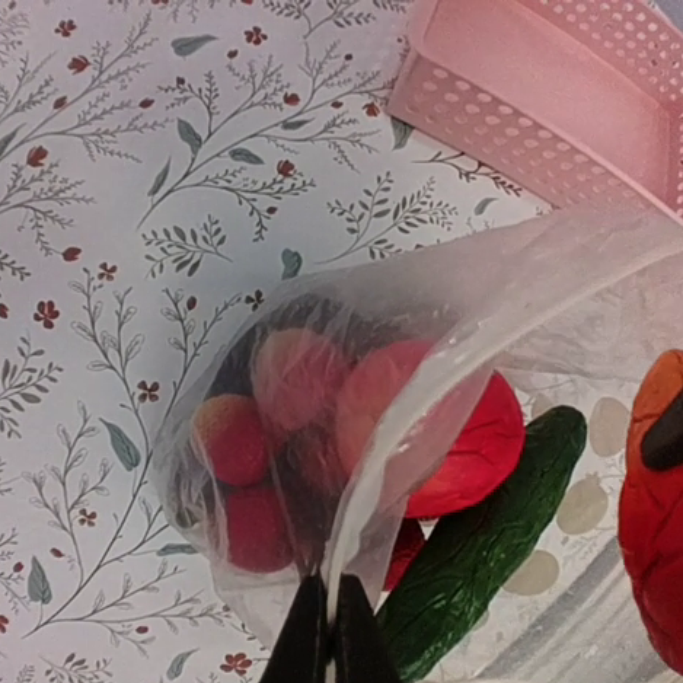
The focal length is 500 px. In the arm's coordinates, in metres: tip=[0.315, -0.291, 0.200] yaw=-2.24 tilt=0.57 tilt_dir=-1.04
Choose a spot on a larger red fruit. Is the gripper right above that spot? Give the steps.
Larger red fruit: at (257, 532)
Spot straight below the gripper: (276, 496)
Gap right in the image ≈ -0.007 m
Gap up in the image ≈ -0.015 m
Image right, in the arm's axes = (cos(yaw), sin(yaw)) = (cos(-2.24), sin(-2.24)) = (-0.620, -0.784)
Image up, in the arm's axes = (-sin(yaw), cos(yaw)) = (0.784, -0.620)
Move = gap right × image right + gap up × image up = -0.007 × (-0.620, -0.784) + (-0.015) × (0.784, -0.620) = (-0.007, 0.015) m
Target = tip + move = (0.315, -0.291) + (-0.007, 0.015) = (0.308, -0.276) m
Distance to move = √((-0.007)² + 0.015²) = 0.017 m
Lined up (within 0.02 m)? 0.017 < 0.02, so yes
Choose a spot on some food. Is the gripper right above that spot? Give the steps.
Food: at (476, 546)
Spot straight below the gripper: (276, 496)
Gap right in the image ≈ 0.064 m
Gap up in the image ≈ -0.013 m
Image right, in the arm's axes = (cos(yaw), sin(yaw)) = (cos(-2.24), sin(-2.24)) = (-0.620, -0.784)
Image up, in the arm's axes = (-sin(yaw), cos(yaw)) = (0.784, -0.620)
Move = gap right × image right + gap up × image up = 0.064 × (-0.620, -0.784) + (-0.013) × (0.784, -0.620) = (-0.050, -0.042) m
Target = tip + move = (0.315, -0.291) + (-0.050, -0.042) = (0.265, -0.333) m
Distance to move = √((-0.050)² + (-0.042)²) = 0.065 m
Lined up (within 0.02 m)? 0.065 ≥ 0.02, so no
